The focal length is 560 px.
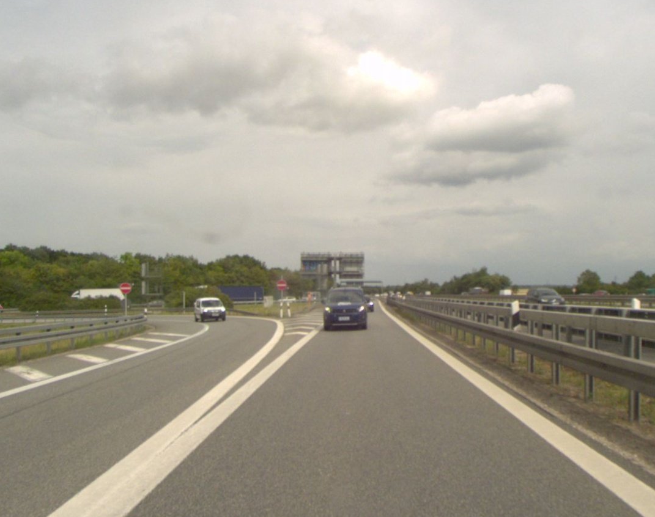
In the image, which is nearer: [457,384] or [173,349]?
[457,384]

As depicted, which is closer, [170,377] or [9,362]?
[170,377]

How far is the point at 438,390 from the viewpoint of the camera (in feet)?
29.7

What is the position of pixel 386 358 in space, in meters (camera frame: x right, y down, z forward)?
(1.45, 2.46, 13.41)

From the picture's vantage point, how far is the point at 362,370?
11.6 meters

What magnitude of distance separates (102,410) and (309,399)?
3153 millimetres

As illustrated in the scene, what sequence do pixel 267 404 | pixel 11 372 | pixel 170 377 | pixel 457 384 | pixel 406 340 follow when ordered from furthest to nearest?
1. pixel 406 340
2. pixel 11 372
3. pixel 170 377
4. pixel 457 384
5. pixel 267 404

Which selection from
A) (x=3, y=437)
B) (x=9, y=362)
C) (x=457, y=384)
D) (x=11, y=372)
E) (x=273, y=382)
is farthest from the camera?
(x=9, y=362)

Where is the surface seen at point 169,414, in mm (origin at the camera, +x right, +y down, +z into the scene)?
(-2276, 2259, 8028)

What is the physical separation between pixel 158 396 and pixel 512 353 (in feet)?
23.6

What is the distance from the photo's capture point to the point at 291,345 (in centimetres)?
1766

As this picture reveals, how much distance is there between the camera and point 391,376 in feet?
34.8

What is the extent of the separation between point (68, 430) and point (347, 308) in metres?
16.0

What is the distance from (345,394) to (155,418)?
297 cm

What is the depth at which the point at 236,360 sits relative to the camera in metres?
14.3

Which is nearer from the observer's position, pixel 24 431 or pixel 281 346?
pixel 24 431

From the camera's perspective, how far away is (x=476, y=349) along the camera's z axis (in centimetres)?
1510

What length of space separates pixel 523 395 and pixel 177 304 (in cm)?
7330

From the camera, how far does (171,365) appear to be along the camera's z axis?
13.9m

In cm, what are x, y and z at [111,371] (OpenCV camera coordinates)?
(-506, 270, 1322)

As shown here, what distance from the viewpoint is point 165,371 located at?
1282 centimetres

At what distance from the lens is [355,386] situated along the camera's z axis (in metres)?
9.58

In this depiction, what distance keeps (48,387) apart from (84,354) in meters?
7.37
